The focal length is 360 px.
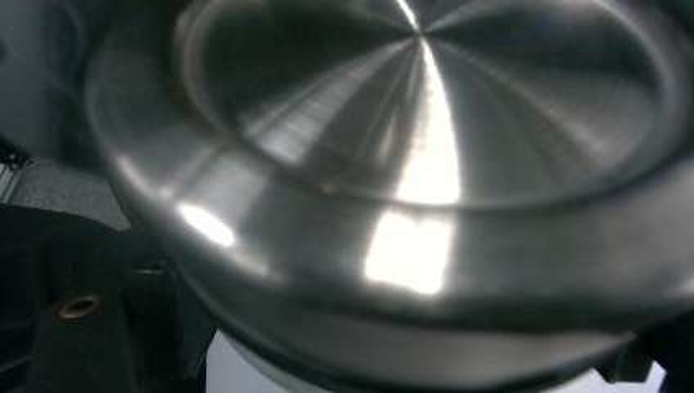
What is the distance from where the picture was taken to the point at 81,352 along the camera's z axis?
1.99 inches

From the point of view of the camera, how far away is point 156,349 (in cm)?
6.7

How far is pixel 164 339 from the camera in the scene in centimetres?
6.7

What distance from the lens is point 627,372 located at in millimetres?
70
